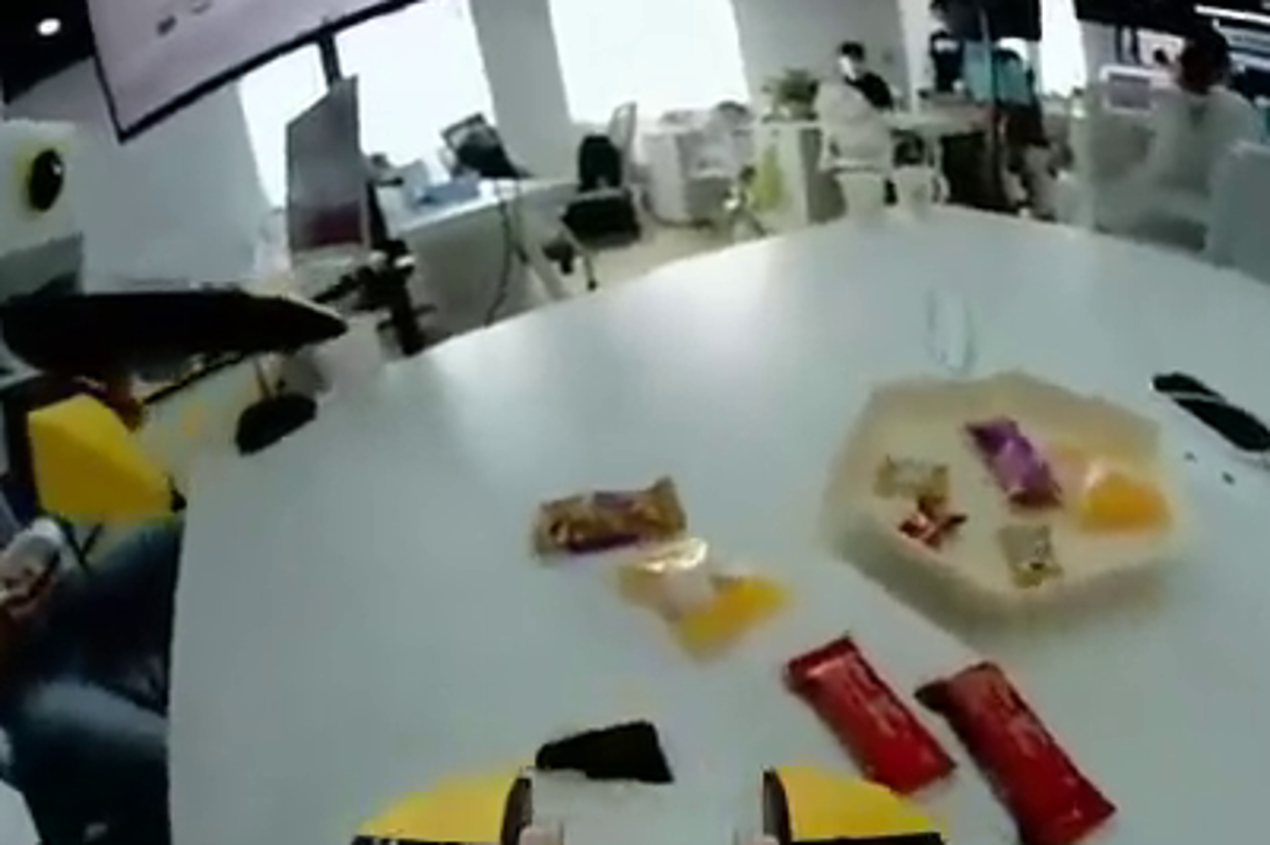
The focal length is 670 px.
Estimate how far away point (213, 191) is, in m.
3.131
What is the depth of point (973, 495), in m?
0.344
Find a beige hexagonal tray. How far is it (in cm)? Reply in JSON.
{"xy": [875, 526], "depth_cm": 31.5}
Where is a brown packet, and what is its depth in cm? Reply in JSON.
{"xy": [612, 517], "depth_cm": 37.1}
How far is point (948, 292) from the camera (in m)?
0.654
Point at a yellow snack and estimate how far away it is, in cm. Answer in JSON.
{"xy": [707, 596], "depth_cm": 30.5}
